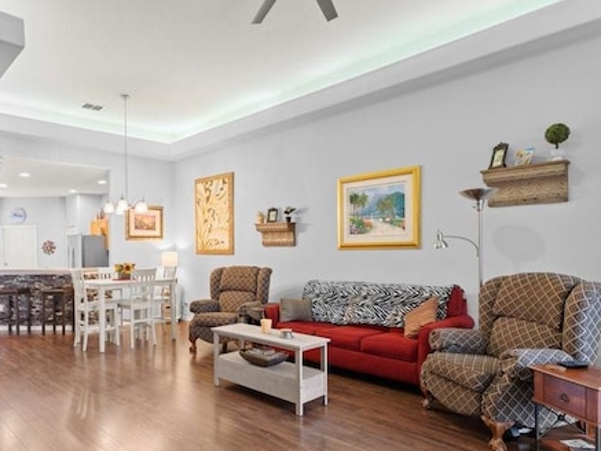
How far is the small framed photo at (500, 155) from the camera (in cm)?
405.5
